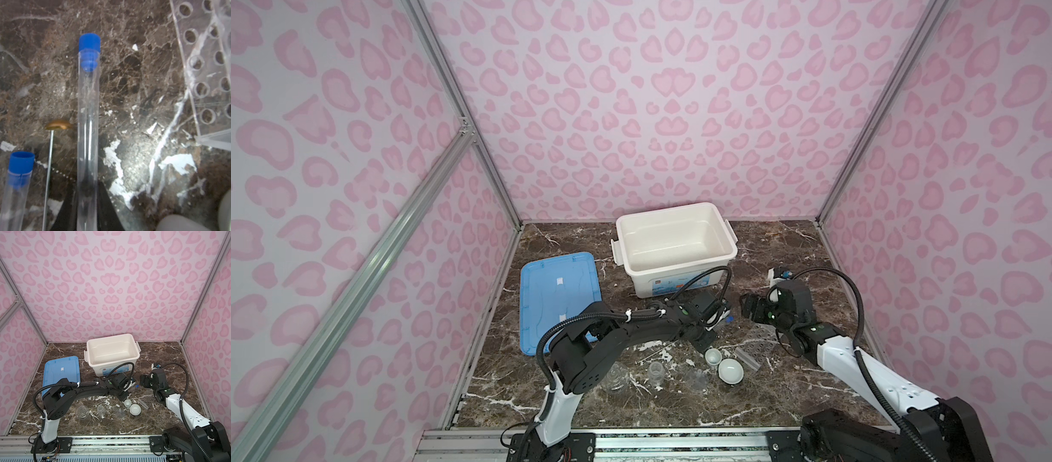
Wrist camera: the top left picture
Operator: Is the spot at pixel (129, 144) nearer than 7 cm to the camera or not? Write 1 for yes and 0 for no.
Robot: 0
